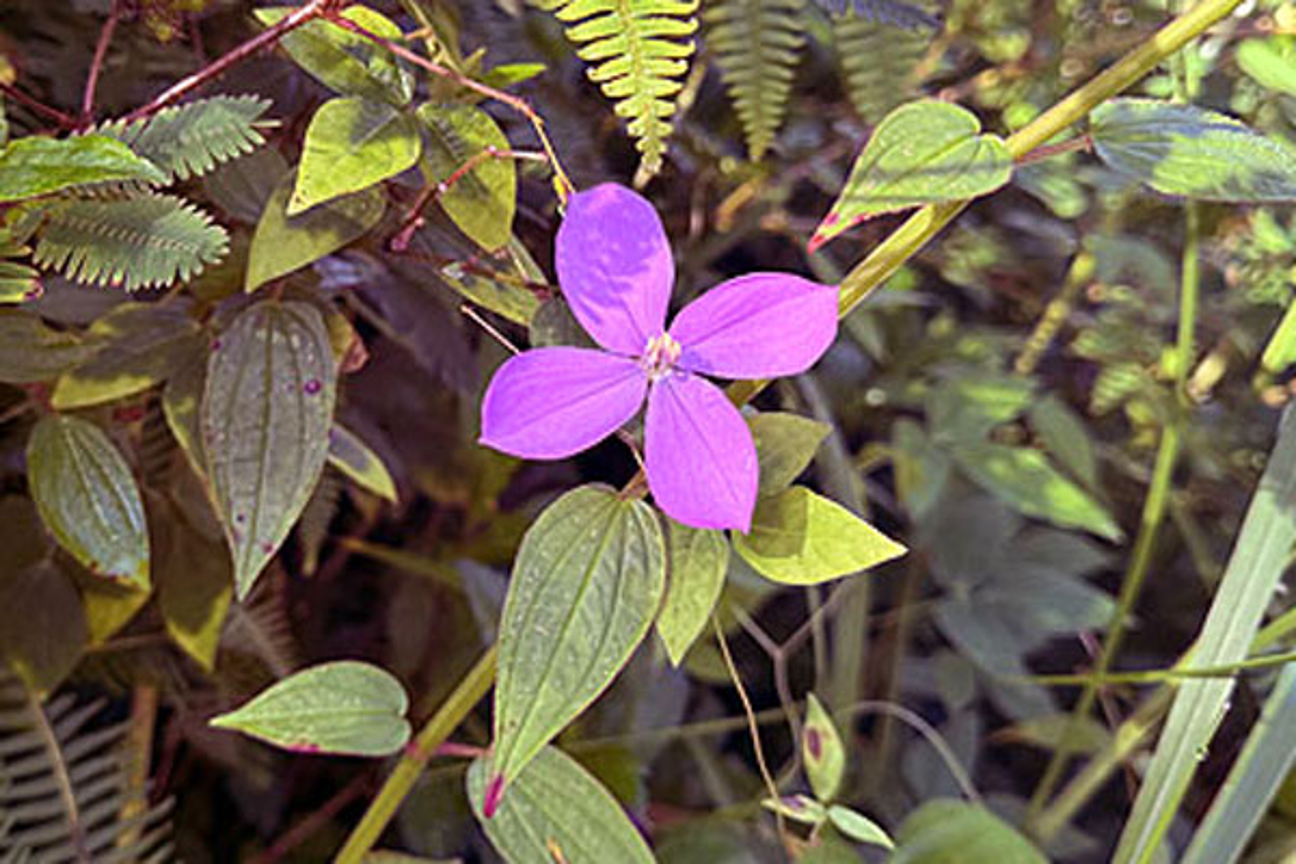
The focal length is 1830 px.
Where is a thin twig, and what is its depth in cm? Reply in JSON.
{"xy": [471, 87], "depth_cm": 31.7}
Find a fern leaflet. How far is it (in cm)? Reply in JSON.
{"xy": [128, 240], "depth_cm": 30.6}
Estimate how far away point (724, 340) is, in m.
0.304
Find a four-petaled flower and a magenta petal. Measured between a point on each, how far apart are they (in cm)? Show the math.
Four-petaled flower: pixel (655, 361), depth ≈ 30.5 cm
Magenta petal: pixel (614, 266), depth ≈ 30.2 cm
Offset in the image plane ≈ 1.7 cm
Depth offset = 30.5 − 30.2 = 0.3 cm
Total distance = √(offset in the image plane² + depth offset²) = √(1.7² + 0.3²) = 1.7 cm
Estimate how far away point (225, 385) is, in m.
0.330
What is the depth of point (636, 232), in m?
0.301
